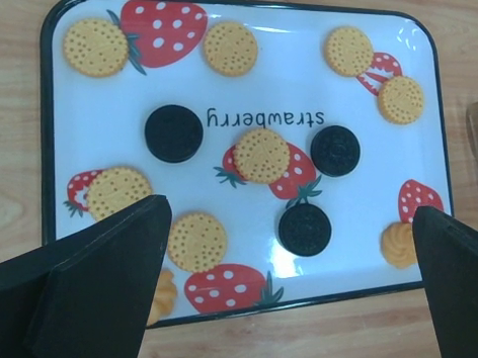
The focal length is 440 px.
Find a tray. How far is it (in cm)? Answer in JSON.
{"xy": [94, 109], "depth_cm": 34.5}
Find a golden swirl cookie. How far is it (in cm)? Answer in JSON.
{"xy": [396, 240], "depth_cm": 40.3}
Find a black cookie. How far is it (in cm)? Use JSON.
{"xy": [172, 126], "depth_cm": 35.7}
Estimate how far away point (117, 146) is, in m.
0.348
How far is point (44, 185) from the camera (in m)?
0.329
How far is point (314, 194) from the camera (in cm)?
39.4
